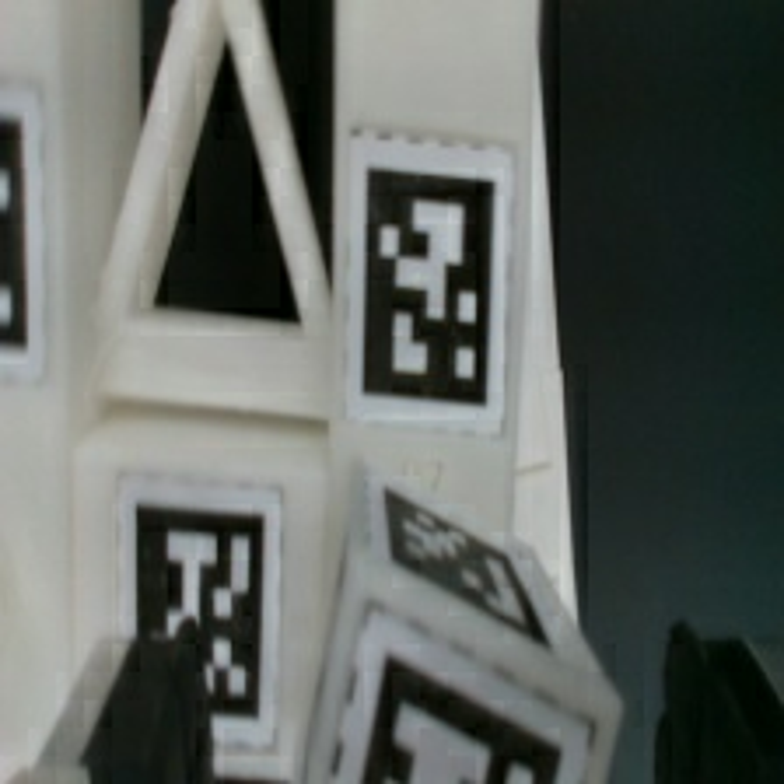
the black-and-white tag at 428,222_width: 24 mm
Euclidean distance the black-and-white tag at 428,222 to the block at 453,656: 41 mm
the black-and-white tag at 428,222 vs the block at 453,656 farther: the black-and-white tag
